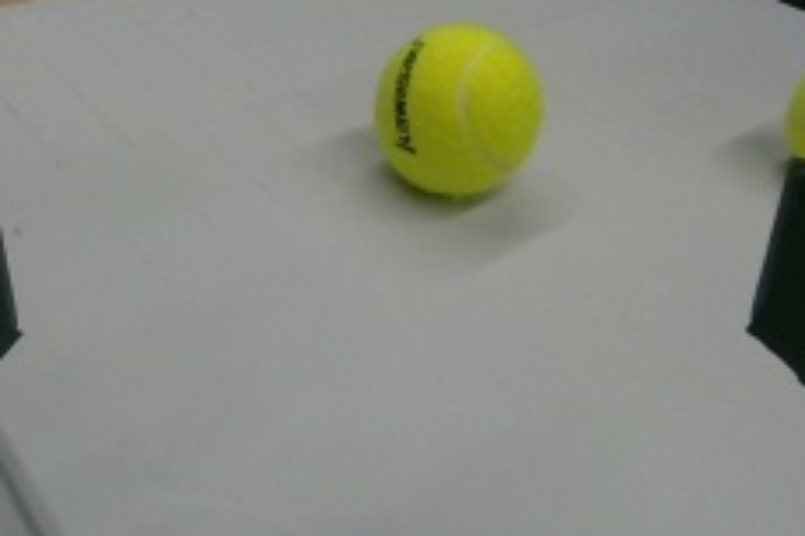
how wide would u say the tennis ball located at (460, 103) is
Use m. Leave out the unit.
0.062
